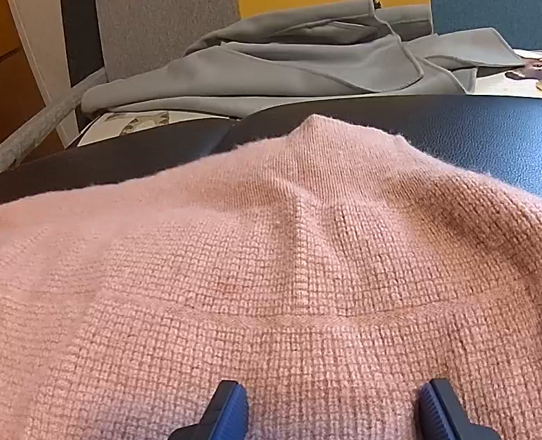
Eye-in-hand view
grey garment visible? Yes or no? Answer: yes
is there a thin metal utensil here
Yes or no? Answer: no
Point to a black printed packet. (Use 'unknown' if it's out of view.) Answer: unknown
